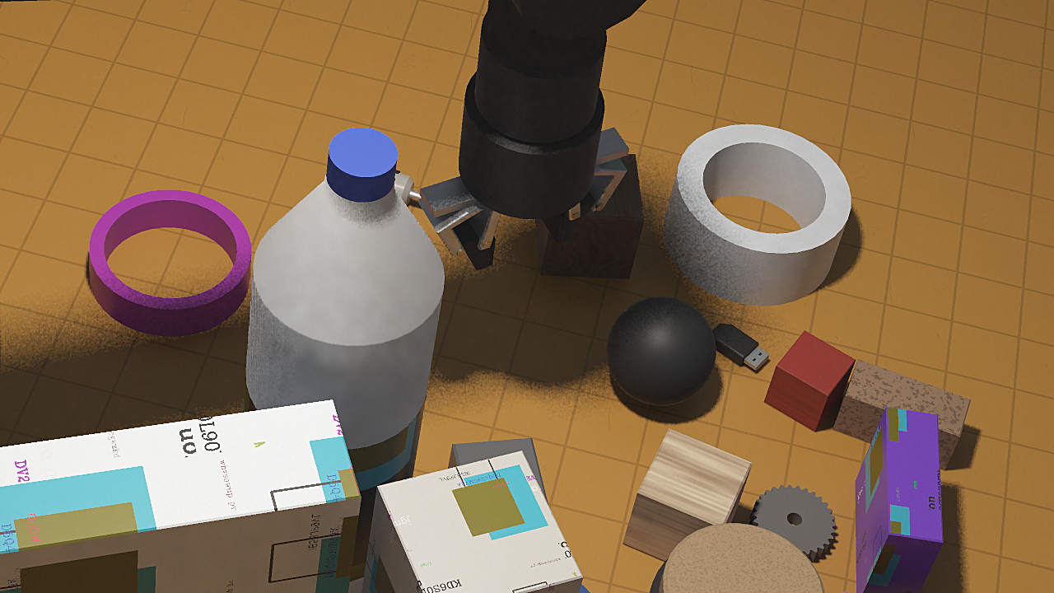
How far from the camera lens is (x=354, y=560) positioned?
1154mm

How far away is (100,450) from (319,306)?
0.114 metres

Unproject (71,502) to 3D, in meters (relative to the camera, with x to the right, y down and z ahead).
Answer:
(-0.193, 0.087, 0.968)

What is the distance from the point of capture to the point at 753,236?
1.355 metres

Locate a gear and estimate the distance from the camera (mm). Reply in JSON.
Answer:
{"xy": [799, 513], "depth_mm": 1273}

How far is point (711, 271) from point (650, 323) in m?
0.104

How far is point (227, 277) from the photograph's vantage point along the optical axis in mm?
1310

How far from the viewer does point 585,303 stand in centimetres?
136.7

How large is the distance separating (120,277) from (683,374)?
13.11 inches

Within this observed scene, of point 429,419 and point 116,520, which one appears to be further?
point 429,419

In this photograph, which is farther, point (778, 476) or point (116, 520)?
point (778, 476)

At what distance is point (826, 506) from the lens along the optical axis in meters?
1.279

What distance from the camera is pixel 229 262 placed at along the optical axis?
4.429 feet

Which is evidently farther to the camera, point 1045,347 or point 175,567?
point 1045,347

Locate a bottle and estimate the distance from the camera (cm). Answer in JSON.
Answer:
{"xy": [349, 315], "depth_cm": 101.5}

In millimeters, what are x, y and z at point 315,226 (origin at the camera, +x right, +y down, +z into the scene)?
(-93, -31, 1007)

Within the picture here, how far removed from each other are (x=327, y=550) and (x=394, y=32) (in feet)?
1.844

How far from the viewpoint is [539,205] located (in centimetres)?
116.3

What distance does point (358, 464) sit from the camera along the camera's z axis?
42.93 inches
